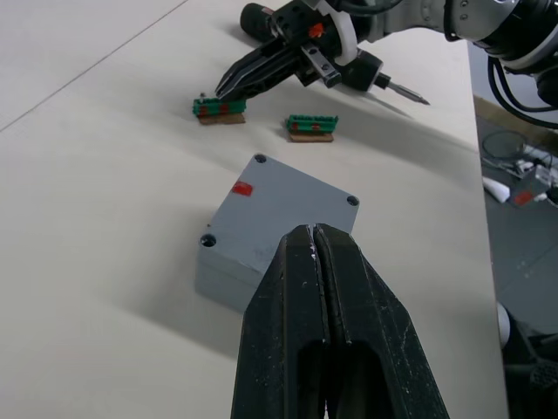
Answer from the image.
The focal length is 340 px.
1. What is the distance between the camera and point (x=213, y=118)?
0.278 metres
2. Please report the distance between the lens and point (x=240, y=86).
0.262 metres
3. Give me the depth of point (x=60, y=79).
0.268 metres
